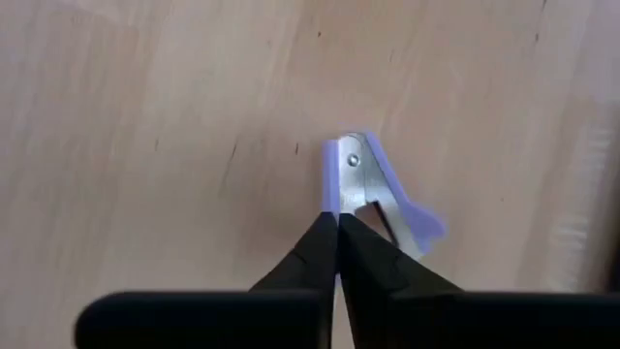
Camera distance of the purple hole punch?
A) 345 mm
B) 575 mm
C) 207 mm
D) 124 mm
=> D
